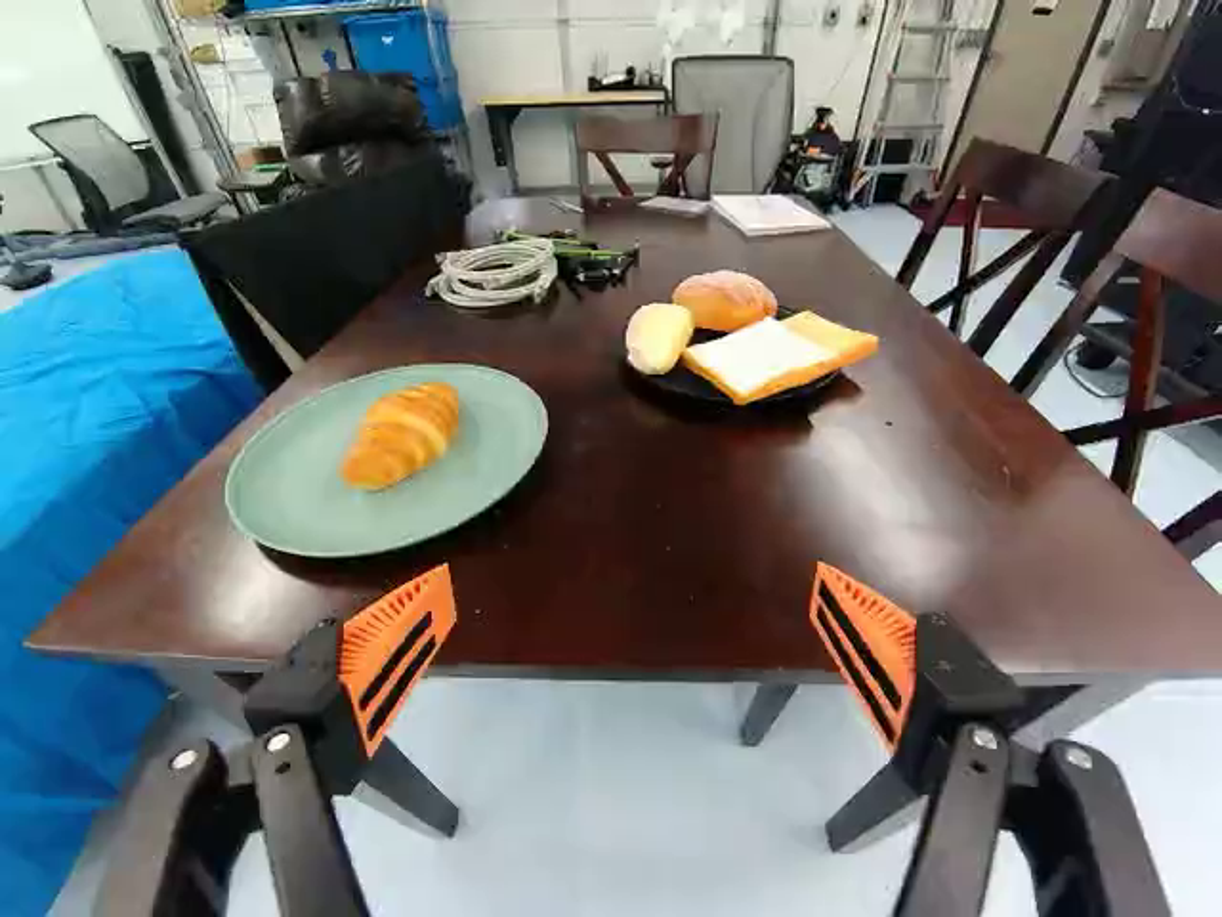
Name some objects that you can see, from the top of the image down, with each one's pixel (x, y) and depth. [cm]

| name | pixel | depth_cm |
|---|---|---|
| blue plastic bin | [415, 42] | 246.5 |
| gray office chair | [753, 96] | 172.0 |
| metal ladder | [925, 125] | 375.5 |
| wooden chair | [684, 138] | 120.8 |
| wooden chair | [1054, 197] | 70.6 |
| white book | [753, 214] | 95.9 |
| coiled white cable | [505, 274] | 64.3 |
| yellow bread roll | [726, 300] | 51.6 |
| yellow bread roll | [657, 335] | 47.2 |
| bread slice | [766, 358] | 45.3 |
| black plate | [678, 381] | 47.9 |
| croissant | [407, 430] | 37.4 |
| green plate | [285, 491] | 35.9 |

